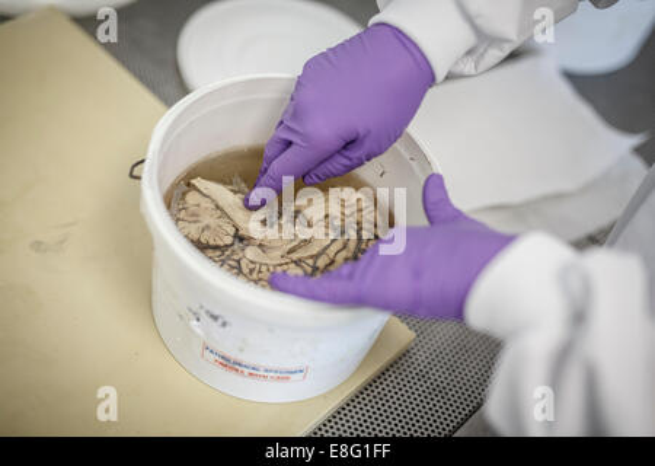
[INFO] estimated width of the purple latex glove located at (x=415, y=268): 9.4 cm.
[INFO] longest extent of the warning label on bucket: 8.2 cm.
[INFO] viewer distance to the warning label on bucket: 71.9 cm.
